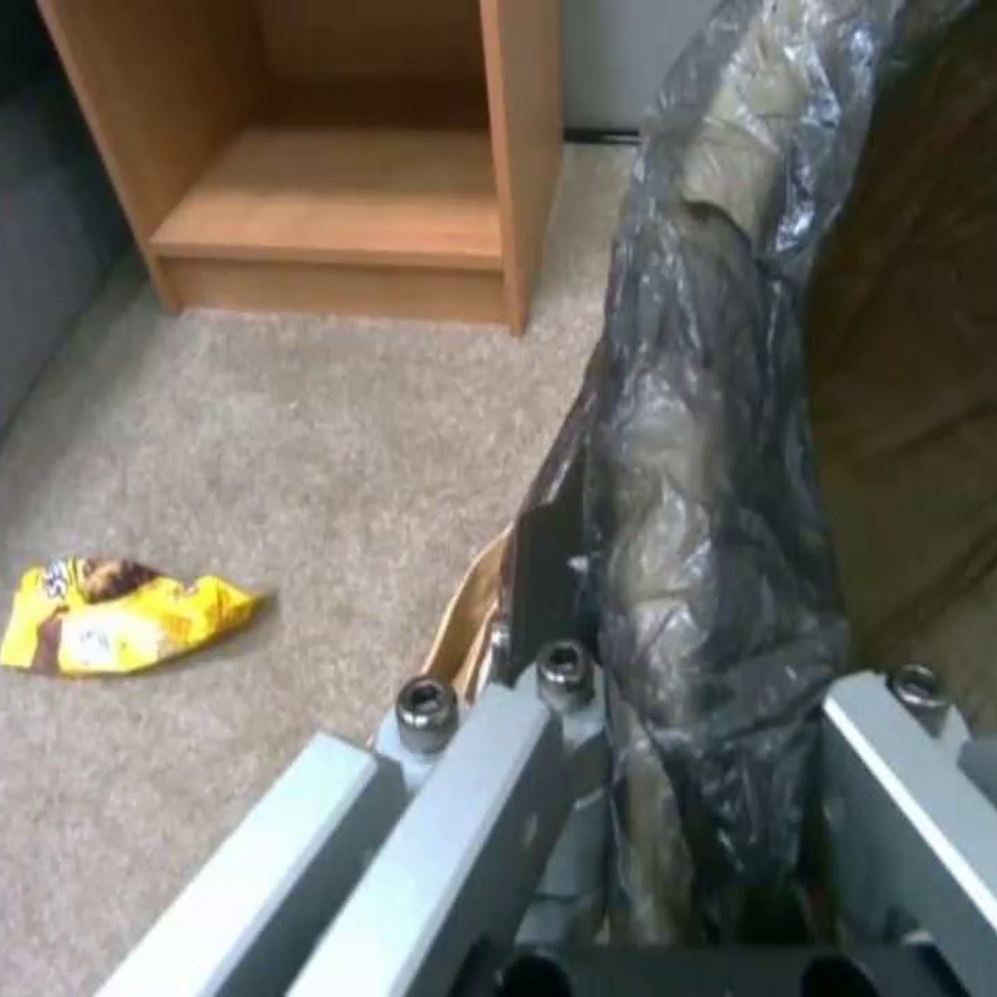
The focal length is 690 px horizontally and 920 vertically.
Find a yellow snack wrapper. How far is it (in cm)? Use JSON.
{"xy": [87, 618], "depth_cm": 48.0}
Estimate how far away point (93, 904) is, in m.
0.41
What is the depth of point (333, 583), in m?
0.52
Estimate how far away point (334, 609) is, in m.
0.51
